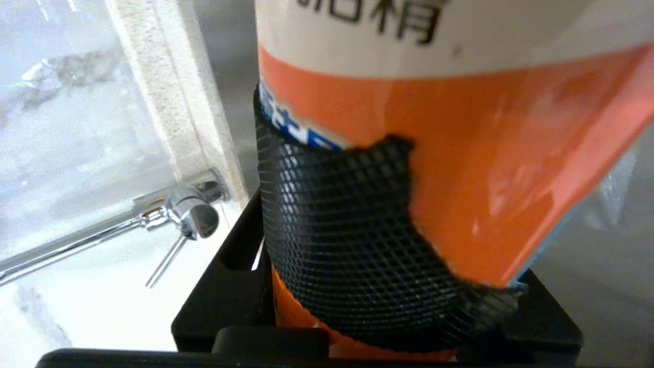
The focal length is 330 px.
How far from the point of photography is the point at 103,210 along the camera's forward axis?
0.41 meters

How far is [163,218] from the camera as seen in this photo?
1.268ft

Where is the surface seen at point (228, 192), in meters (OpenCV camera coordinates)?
(-0.127, 0.006, 0.424)

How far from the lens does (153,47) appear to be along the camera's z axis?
1.232ft

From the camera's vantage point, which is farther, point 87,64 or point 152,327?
point 152,327

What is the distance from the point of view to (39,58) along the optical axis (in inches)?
12.99

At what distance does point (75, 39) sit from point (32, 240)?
23.1 centimetres

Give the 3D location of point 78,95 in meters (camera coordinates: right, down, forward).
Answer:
(-0.270, -0.100, 0.357)

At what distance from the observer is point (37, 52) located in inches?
12.91

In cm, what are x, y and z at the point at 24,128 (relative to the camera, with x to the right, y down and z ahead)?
(-31.3, -6.2, 34.0)

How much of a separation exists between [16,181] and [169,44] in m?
0.22

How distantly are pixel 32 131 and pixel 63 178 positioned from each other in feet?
0.19

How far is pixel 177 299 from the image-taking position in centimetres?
51.9

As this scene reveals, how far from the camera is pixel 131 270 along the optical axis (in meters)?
0.46

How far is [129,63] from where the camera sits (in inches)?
14.63

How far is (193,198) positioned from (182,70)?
15.0cm

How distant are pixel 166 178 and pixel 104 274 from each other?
15.6 cm

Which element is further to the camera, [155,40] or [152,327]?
[152,327]

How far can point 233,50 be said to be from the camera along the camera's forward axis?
0.34 meters

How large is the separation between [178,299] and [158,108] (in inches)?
11.80
